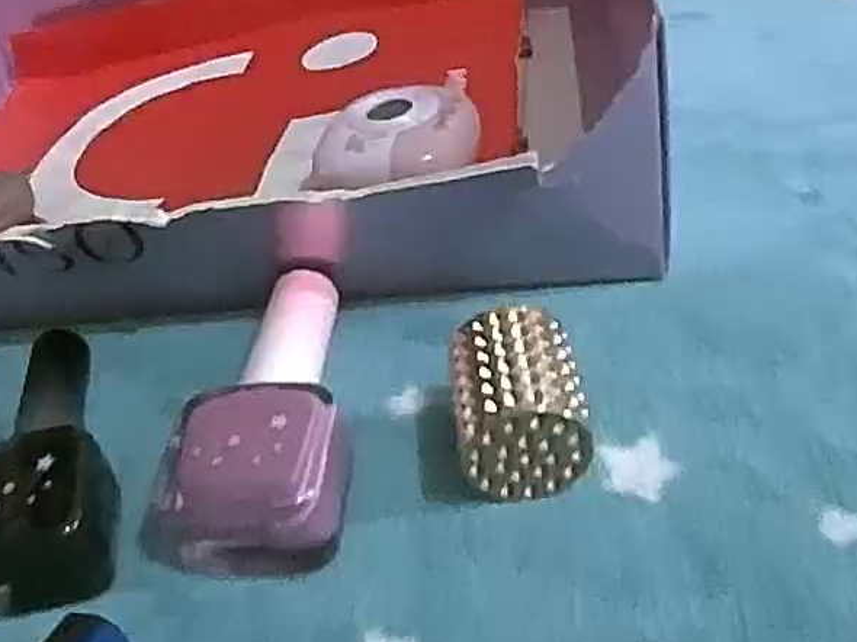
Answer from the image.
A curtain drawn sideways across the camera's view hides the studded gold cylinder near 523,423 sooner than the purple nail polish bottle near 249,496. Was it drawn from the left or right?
right
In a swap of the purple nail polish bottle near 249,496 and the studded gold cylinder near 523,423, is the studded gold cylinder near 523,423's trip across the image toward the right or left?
left
